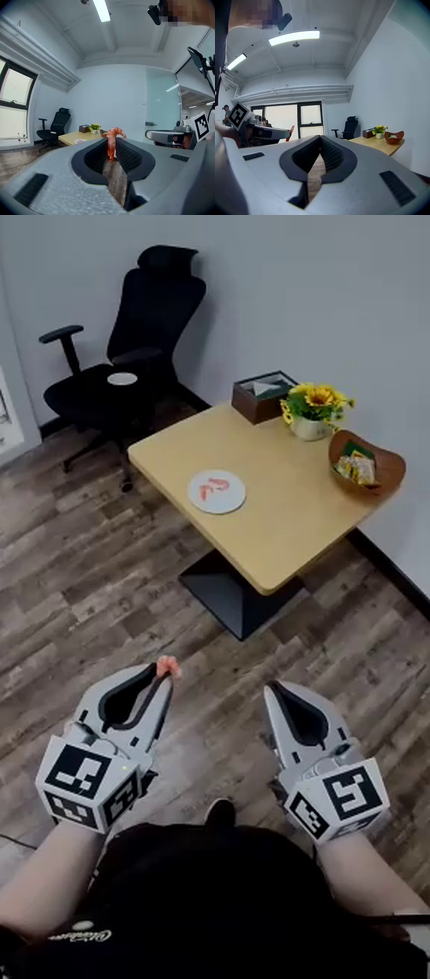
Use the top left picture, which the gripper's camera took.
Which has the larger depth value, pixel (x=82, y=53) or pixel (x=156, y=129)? pixel (x=82, y=53)
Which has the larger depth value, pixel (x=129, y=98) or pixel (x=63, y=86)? pixel (x=63, y=86)
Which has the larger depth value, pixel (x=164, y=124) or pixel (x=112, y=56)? pixel (x=112, y=56)
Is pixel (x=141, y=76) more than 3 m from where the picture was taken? no
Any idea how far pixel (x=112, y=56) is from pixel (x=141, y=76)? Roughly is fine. 1.3 m
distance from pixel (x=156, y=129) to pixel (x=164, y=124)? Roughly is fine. 0.2 m
